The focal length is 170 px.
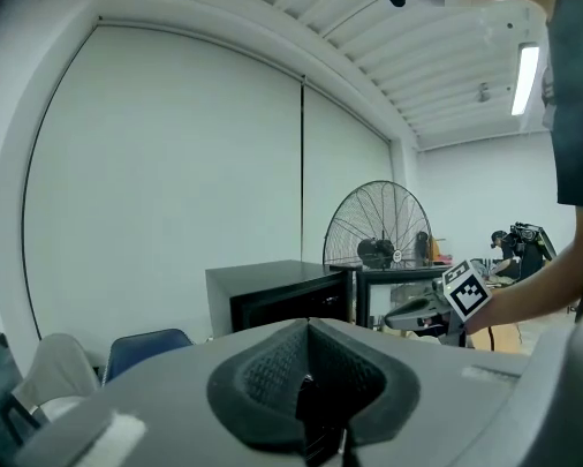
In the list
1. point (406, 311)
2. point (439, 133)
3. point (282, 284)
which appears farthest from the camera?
point (439, 133)

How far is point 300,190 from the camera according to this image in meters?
1.283

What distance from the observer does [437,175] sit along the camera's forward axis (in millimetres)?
2430

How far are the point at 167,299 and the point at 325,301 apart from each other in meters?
0.798

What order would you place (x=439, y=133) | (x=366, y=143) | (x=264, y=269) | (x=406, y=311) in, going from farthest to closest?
(x=439, y=133)
(x=366, y=143)
(x=264, y=269)
(x=406, y=311)

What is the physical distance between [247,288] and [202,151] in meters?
0.871

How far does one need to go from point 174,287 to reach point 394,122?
9.733ft

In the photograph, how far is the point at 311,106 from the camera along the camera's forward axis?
134.3 centimetres

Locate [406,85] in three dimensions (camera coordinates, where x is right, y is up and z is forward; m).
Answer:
(1.314, 1.777, 1.423)

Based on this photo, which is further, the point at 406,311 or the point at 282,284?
the point at 282,284

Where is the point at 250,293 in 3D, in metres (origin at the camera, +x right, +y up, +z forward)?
(-0.081, -0.117, 0.329)

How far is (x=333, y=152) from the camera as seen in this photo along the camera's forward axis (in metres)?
1.498

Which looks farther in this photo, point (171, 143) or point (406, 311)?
point (171, 143)

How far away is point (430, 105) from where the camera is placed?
1.625 meters

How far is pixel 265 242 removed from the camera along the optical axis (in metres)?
1.119

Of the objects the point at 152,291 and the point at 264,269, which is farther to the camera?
the point at 152,291

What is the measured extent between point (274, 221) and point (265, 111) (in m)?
0.799

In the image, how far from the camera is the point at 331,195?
58.23 inches

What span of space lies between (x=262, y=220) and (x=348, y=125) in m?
1.470

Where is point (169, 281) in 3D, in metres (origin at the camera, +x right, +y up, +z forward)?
(-0.623, -0.244, 0.792)

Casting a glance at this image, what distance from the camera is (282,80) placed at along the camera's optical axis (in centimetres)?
116.4

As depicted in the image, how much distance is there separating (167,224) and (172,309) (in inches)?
17.26

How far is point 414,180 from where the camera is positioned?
2.371 m
